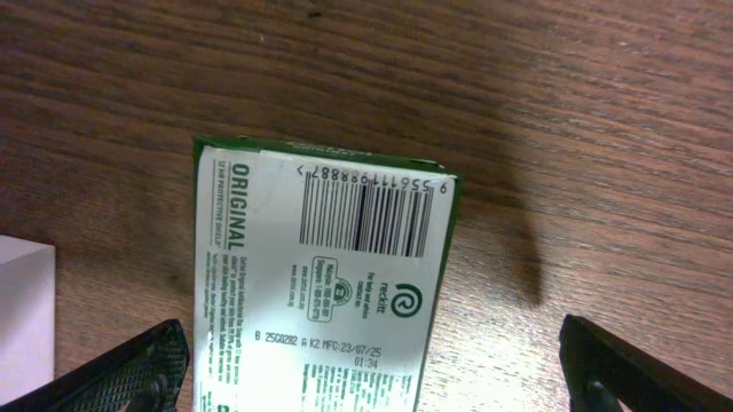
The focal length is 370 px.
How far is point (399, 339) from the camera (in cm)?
8.1
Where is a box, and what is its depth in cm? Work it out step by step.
Position in the image: (324, 219)
Edges: (196, 273), (441, 275)
Apparent size = sqrt((441 - 196)^2 + (275 - 273)^2) = 245 px
Real size ≈ 5.2 cm
Distance = focal length * real size / apparent size = 370 * 5.2 / 245 = 7.9 cm
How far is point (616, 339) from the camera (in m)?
0.076
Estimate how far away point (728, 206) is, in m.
0.100
